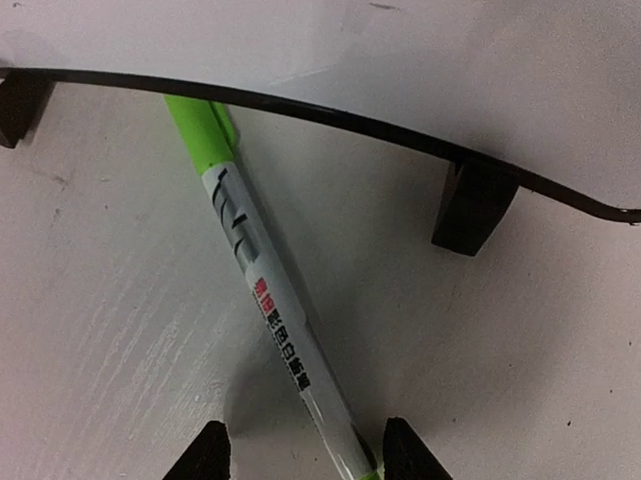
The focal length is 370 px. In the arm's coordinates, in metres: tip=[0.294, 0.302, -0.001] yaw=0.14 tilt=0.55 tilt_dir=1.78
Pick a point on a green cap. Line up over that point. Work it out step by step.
Green cap: at (201, 134)
Spot straight below the gripper: (315, 434)
Offset right in the image ≈ -0.032 m
Offset up in the image ≈ 0.085 m
Image right, in the arm's axes = (cos(yaw), sin(yaw)) = (cos(0.14), sin(0.14)) = (0.990, 0.140)
Image up, in the arm's axes = (-sin(yaw), cos(yaw)) = (-0.140, 0.990)
Move = offset right · image right + offset up · image up = -0.032 · (0.990, 0.140) + 0.085 · (-0.140, 0.990) = (-0.044, 0.080) m
Goal = tip + move = (0.294, 0.302) + (-0.044, 0.080) = (0.250, 0.382) m
Length of the move = √((-0.044)² + 0.080²) = 0.091 m
Lined up to begin with (within 0.02 m)? 0.091 ≥ 0.02, so no
